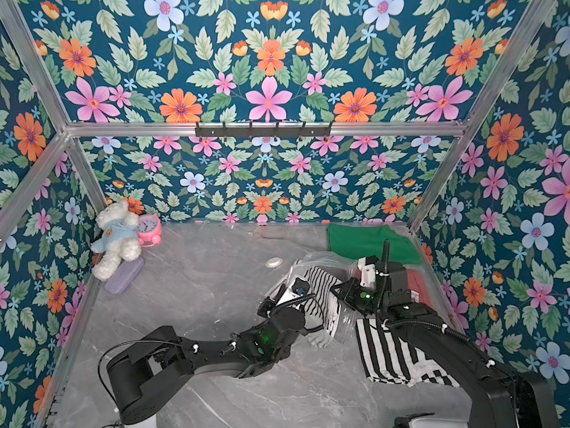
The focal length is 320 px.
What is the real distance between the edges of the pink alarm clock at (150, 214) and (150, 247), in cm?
13.2
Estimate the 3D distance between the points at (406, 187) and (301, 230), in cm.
40.6
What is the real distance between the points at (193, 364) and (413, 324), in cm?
41.0
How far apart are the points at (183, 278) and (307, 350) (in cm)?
46.3
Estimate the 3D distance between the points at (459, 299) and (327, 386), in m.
0.546
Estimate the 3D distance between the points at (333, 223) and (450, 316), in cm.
50.5
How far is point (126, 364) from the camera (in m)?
0.484
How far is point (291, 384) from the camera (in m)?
0.857
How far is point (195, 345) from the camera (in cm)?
51.4
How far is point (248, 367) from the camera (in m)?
0.610
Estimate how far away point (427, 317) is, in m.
0.608
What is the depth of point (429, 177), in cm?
110.6
